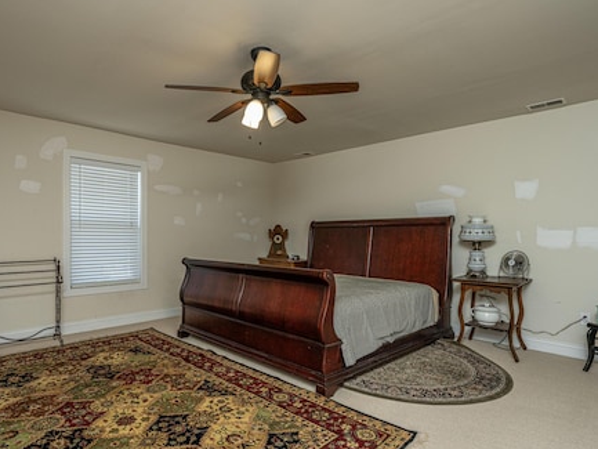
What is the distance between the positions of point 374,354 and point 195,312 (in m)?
1.97

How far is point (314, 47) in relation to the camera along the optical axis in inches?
105

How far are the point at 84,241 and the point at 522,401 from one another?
4.61 m

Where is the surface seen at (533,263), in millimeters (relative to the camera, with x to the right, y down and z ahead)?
(2431, 429, 4324)

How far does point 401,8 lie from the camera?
7.57ft

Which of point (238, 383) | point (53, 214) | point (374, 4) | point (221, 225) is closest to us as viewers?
point (374, 4)

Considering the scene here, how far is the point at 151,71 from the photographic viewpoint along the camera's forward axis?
9.53 ft

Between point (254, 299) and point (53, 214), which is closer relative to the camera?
point (254, 299)

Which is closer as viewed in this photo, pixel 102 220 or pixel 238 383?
pixel 238 383

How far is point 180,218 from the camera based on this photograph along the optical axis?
5.36m

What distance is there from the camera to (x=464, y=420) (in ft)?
8.30

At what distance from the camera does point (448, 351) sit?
4.00m

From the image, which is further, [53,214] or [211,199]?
[211,199]

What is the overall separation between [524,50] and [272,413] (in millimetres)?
3012

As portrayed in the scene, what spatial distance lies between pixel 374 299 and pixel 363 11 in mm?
2214

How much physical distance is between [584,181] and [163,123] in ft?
14.3

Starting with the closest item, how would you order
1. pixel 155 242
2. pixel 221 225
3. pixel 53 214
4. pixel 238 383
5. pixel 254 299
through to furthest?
pixel 238 383, pixel 254 299, pixel 53 214, pixel 155 242, pixel 221 225

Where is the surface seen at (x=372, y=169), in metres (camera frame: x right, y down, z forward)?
(0.98, -0.76, 5.57)

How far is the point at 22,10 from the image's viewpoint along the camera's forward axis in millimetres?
2052

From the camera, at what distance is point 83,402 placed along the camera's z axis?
2.42 m

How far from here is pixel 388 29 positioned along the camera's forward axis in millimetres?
2529

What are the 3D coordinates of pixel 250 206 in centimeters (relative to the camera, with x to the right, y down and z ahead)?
(-86, -29, 644)

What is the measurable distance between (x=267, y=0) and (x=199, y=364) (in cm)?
283
